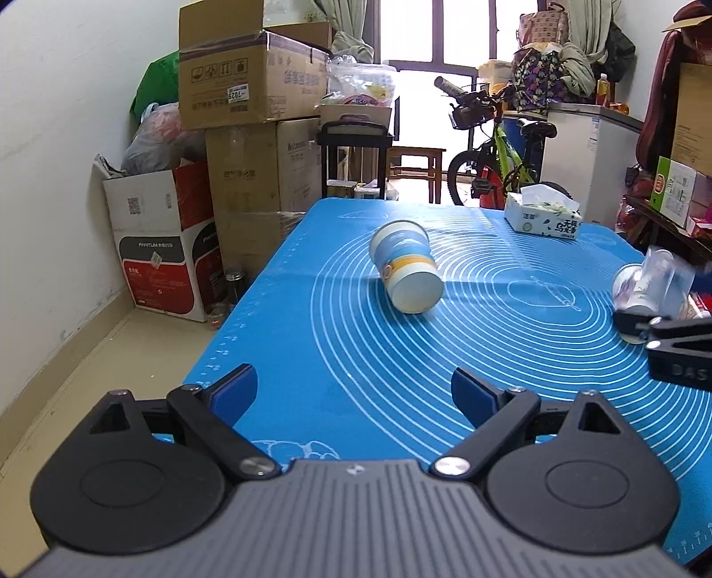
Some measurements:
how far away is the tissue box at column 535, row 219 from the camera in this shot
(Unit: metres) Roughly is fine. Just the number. 0.49
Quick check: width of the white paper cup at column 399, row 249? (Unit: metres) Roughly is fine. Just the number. 0.05
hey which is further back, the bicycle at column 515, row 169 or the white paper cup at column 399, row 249 bicycle
